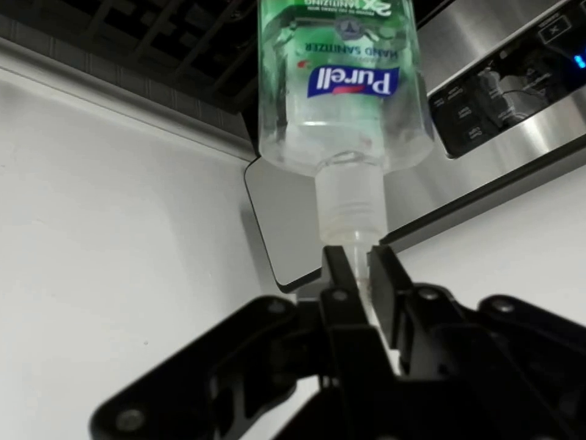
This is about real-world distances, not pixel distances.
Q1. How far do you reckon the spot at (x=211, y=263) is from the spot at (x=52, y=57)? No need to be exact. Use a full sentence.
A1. The 3D distance between the spot at (x=211, y=263) and the spot at (x=52, y=57) comes to 322 millimeters.

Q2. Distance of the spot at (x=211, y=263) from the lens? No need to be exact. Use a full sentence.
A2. The spot at (x=211, y=263) sits 590 millimeters from the camera.

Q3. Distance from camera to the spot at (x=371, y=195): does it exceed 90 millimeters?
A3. Yes.

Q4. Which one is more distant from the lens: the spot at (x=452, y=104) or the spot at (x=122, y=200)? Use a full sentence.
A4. Comparing the spot at (x=122, y=200) and the spot at (x=452, y=104), the more distant object is the spot at (x=122, y=200).

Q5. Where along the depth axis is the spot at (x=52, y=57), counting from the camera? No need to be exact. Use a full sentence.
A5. The z-distance from the camera to the spot at (x=52, y=57) is 543 millimeters.

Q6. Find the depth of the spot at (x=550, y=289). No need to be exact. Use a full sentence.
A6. The range from the camera to the spot at (x=550, y=289) is 446 millimeters.

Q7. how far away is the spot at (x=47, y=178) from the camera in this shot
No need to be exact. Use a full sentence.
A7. In this image, the depth of the spot at (x=47, y=178) is roughly 480 millimeters.

